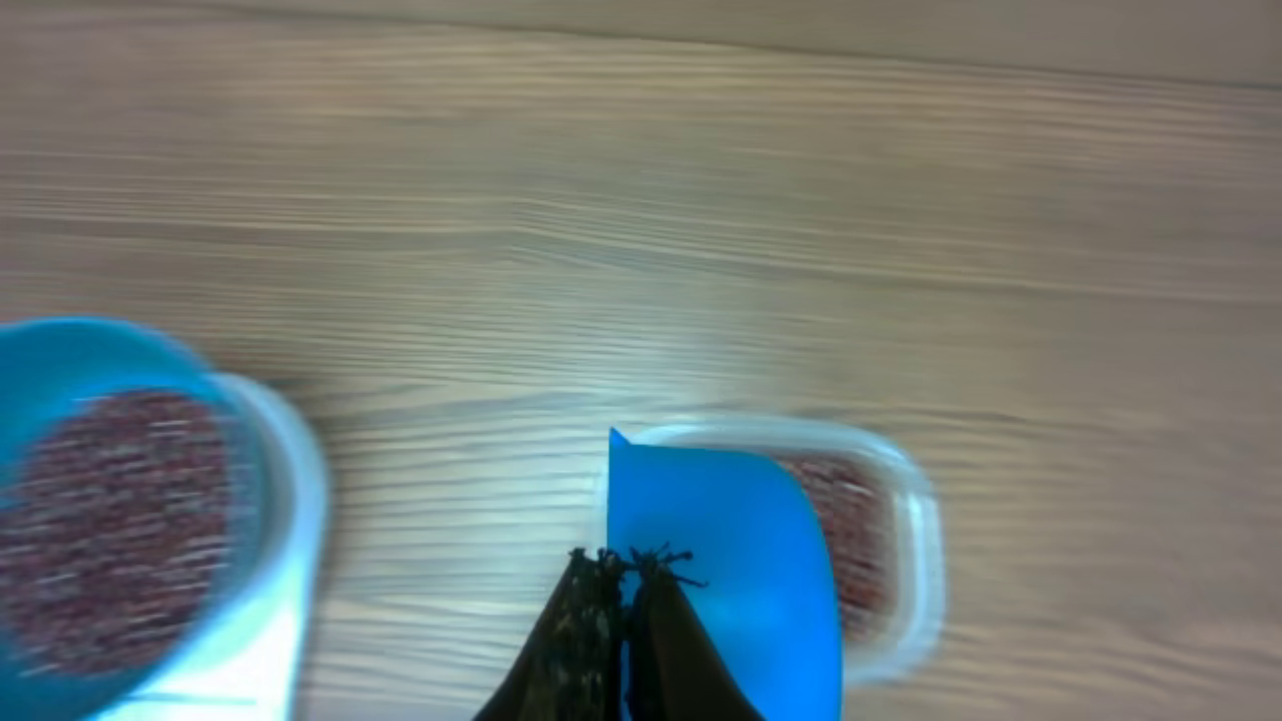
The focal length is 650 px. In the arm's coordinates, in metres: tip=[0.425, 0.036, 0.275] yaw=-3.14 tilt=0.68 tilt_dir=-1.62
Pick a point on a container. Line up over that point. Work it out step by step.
Container: at (884, 653)
Spot straight below the gripper: (615, 542)
Offset right in the image ≈ 0.123 m
Offset up in the image ≈ -0.047 m
Image right, in the arm's axes = (cos(yaw), sin(yaw)) = (cos(-3.14), sin(-3.14)) = (-1.000, -0.002)
Image up, in the arm's axes = (-sin(yaw), cos(yaw)) = (0.002, -1.000)
Move = offset right × image right + offset up × image up = 0.123 × (-1.000, -0.002) + (-0.047) × (0.002, -1.000) = (-0.123, 0.047) m
Target = tip + move = (0.425, 0.036) + (-0.123, 0.047) = (0.302, 0.083) m
Length of the move = √((-0.123)² + 0.047²) = 0.132 m
Lined up to begin with (within 0.02 m)? 0.132 ≥ 0.02, so no
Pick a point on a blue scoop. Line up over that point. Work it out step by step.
Blue scoop: at (724, 499)
Spot straight below the gripper: (615, 542)
Offset right in the image ≈ 0.022 m
Offset up in the image ≈ 0.016 m
Image right, in the arm's axes = (cos(yaw), sin(yaw)) = (cos(-3.14), sin(-3.14)) = (-1.000, -0.002)
Image up, in the arm's axes = (-sin(yaw), cos(yaw)) = (0.002, -1.000)
Move = offset right × image right + offset up × image up = 0.022 × (-1.000, -0.002) + 0.016 × (0.002, -1.000) = (-0.022, -0.016) m
Target = tip + move = (0.425, 0.036) + (-0.022, -0.016) = (0.403, 0.020) m
Length of the move = √((-0.022)² + (-0.016)²) = 0.027 m
Lined up to begin with (within 0.02 m)? 0.027 ≥ 0.02, so no
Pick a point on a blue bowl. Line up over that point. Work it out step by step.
Blue bowl: at (73, 359)
Spot straight below the gripper: (615, 542)
Offset right in the image ≈ -0.257 m
Offset up in the image ≈ 0.082 m
Image right, in the arm's axes = (cos(yaw), sin(yaw)) = (cos(-3.14), sin(-3.14)) = (-1.000, -0.002)
Image up, in the arm's axes = (-sin(yaw), cos(yaw)) = (0.002, -1.000)
Move = offset right × image right + offset up × image up = -0.257 × (-1.000, -0.002) + 0.082 × (0.002, -1.000) = (0.257, -0.081) m
Target = tip + move = (0.425, 0.036) + (0.257, -0.081) = (0.682, -0.045) m
Length of the move = √(0.257² + (-0.081)²) = 0.269 m
Lined up to begin with (within 0.02 m)? 0.269 ≥ 0.02, so no
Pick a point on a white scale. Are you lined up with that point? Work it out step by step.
White scale: at (229, 679)
Spot straight below the gripper: (615, 542)
Offset right in the image ≈ -0.192 m
Offset up in the image ≈ -0.068 m
Image right, in the arm's axes = (cos(yaw), sin(yaw)) = (cos(-3.14), sin(-3.14)) = (-1.000, -0.002)
Image up, in the arm's axes = (-sin(yaw), cos(yaw)) = (0.002, -1.000)
Move = offset right × image right + offset up × image up = -0.192 × (-1.000, -0.002) + (-0.068) × (0.002, -1.000) = (0.192, 0.068) m
Target = tip + move = (0.425, 0.036) + (0.192, 0.068) = (0.617, 0.104) m
Length of the move = √(0.192² + 0.068²) = 0.204 m
Lined up (within 0.02 m)? 0.204 ≥ 0.02, so no
